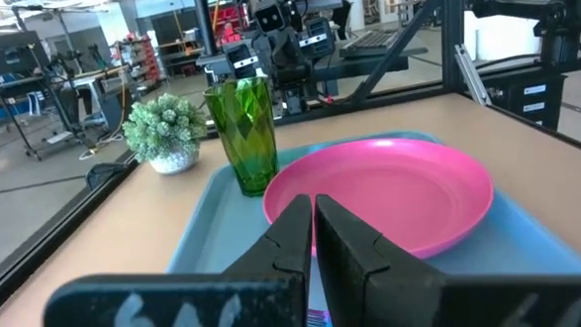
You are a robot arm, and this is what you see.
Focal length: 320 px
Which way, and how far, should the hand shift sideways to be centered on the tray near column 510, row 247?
Right 19.3 centimetres

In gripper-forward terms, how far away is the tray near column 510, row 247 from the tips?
Approx. 14.2 centimetres

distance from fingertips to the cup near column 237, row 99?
Approx. 34.0 centimetres

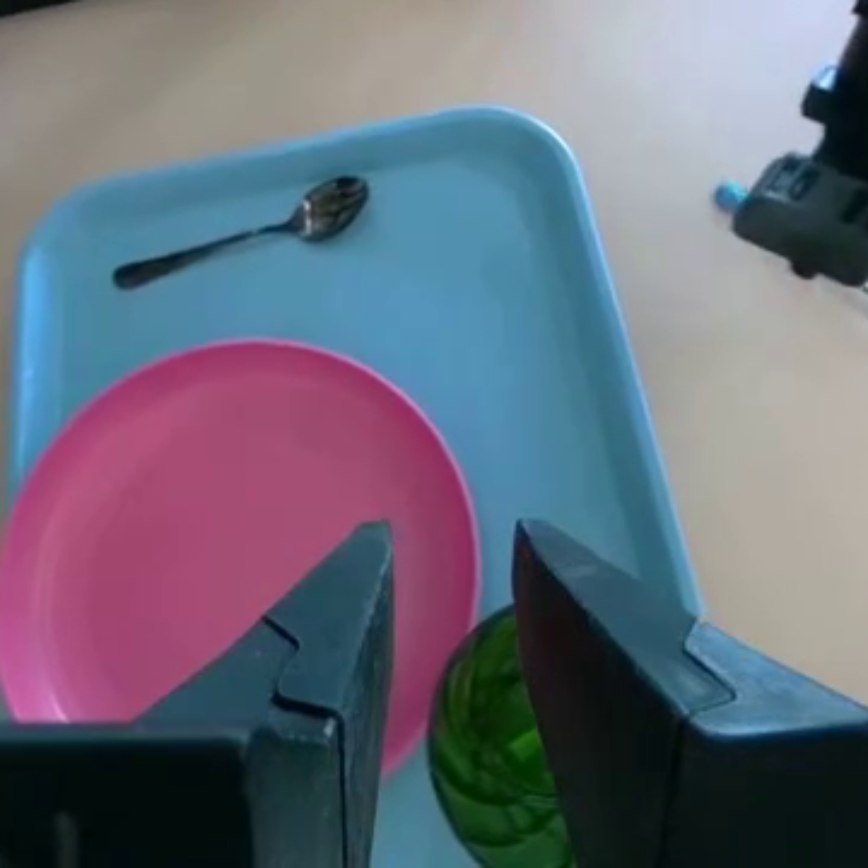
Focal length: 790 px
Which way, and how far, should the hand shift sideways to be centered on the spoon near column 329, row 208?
Left 5.2 centimetres

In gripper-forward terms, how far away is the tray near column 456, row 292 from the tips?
Approx. 37.4 centimetres

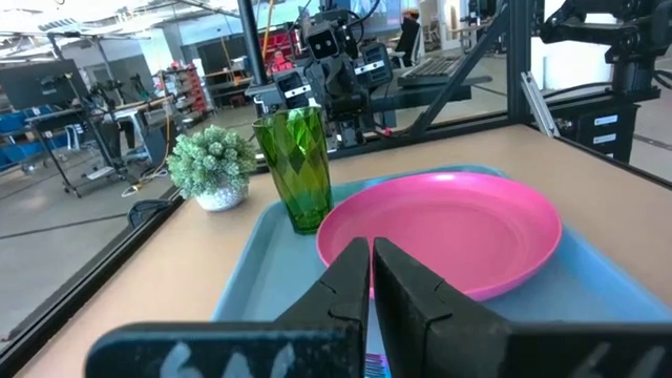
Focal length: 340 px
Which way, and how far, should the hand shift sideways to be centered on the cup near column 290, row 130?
Left 7.1 centimetres

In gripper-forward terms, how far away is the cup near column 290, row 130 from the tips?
Approx. 32.1 centimetres

